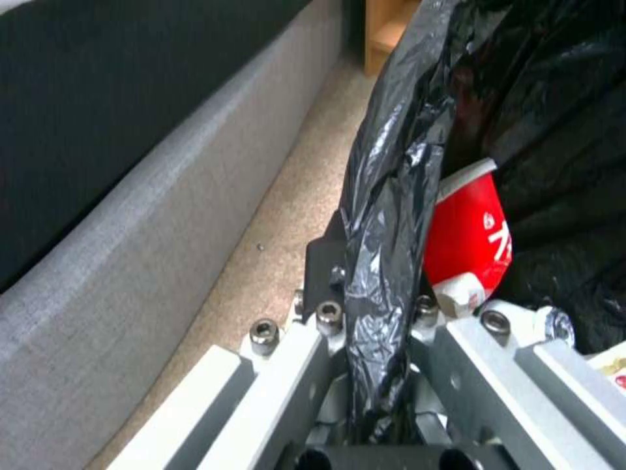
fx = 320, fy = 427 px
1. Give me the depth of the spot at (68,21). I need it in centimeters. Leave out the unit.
23.4
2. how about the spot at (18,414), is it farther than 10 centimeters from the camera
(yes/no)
yes
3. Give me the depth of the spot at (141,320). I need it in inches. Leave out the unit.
13.7
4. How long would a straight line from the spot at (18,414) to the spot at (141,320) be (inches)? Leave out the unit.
4.4
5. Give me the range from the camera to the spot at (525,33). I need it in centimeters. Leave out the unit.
14.8
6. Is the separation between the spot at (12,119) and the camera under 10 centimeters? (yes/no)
no
